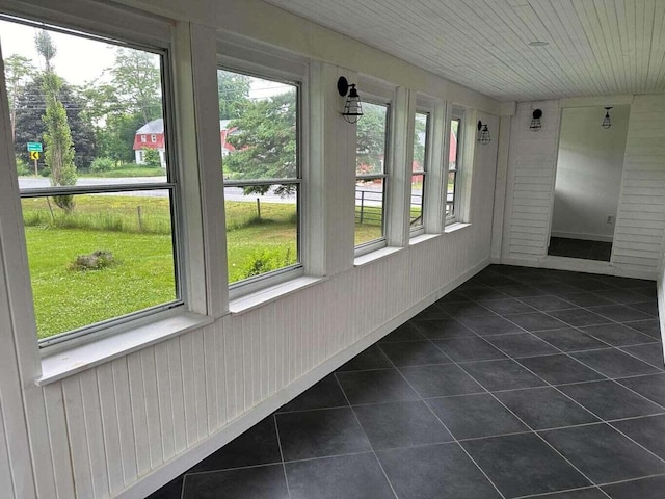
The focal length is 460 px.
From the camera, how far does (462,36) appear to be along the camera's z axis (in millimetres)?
2977

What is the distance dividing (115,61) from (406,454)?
2.36m

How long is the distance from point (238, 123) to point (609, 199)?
7.84 metres

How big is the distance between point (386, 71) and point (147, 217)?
2.25 m

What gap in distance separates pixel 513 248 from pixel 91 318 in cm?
615

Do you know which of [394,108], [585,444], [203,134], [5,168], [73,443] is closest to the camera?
[5,168]

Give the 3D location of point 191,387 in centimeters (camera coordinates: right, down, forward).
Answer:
(-69, 68, 224)

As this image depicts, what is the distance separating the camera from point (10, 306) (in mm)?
1546

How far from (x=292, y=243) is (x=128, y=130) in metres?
1.35

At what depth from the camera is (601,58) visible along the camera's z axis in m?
3.67

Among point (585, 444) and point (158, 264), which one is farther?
point (585, 444)

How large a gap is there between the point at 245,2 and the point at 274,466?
2339 mm

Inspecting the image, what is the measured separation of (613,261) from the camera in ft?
20.4

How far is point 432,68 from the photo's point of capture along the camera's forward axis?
402cm

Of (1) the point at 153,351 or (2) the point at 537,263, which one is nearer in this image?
(1) the point at 153,351

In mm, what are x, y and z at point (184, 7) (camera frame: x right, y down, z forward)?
(-638, -1041, 1968)

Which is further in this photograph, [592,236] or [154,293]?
[592,236]

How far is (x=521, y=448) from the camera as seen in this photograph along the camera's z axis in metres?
2.53

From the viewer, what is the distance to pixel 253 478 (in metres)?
2.25

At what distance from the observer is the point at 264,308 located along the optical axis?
2.62 metres

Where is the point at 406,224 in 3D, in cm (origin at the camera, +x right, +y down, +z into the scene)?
(67, -23, 411)

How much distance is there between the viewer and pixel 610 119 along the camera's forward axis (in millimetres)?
7953

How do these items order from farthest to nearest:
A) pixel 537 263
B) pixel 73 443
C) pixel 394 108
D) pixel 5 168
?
1. pixel 537 263
2. pixel 394 108
3. pixel 73 443
4. pixel 5 168
